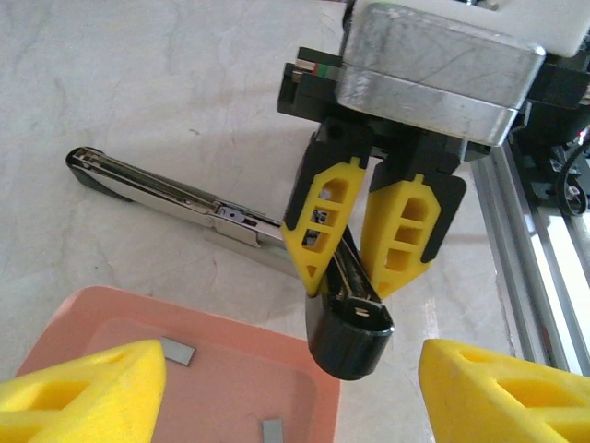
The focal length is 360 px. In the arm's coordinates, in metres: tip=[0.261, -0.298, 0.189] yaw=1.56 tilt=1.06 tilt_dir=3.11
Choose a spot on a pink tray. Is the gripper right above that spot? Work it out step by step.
Pink tray: pixel (249, 374)
Spot straight below the gripper: (280, 426)
Gap right in the picture ≈ -0.022 m
Gap up in the picture ≈ 0.033 m
Picture right, in the arm's axes = (cos(yaw), sin(yaw)) = (cos(1.56), sin(1.56)) = (0.011, 1.000)
Picture up, in the arm's axes = (-sin(yaw), cos(yaw)) = (-1.000, 0.011)
Move = gap right × picture right + gap up × picture up = -0.022 × (0.011, 1.000) + 0.033 × (-1.000, 0.011) = (-0.033, -0.022) m
Goal = tip + move = (0.261, -0.298) + (-0.033, -0.022) = (0.228, -0.320) m
Distance to move = √((-0.033)² + (-0.022)²) = 0.040 m
Lined up (within 0.02 m)? 0.040 ≥ 0.02, so no
